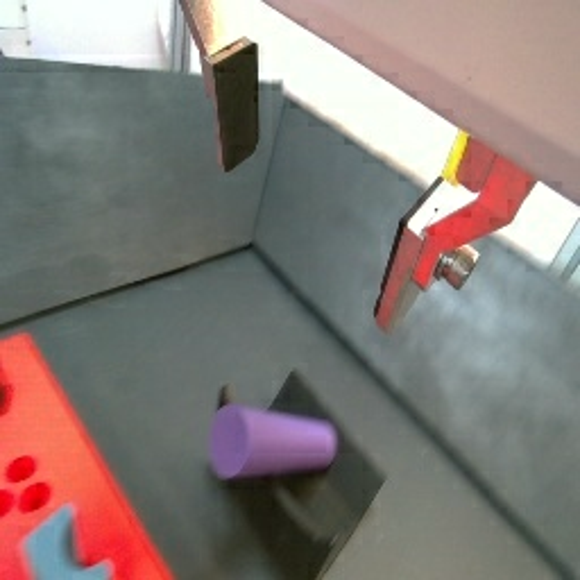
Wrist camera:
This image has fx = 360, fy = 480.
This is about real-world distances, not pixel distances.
> how far is it the point at (456, 470) to the point at (293, 46)
Approximately 617 mm.
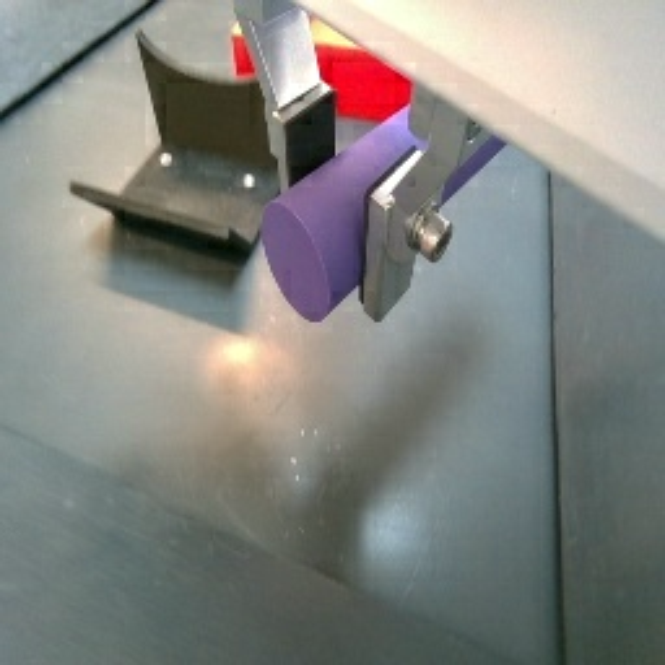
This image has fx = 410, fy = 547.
> how far is it the point at (289, 320) to the point at (40, 216)
Approximately 216 mm.
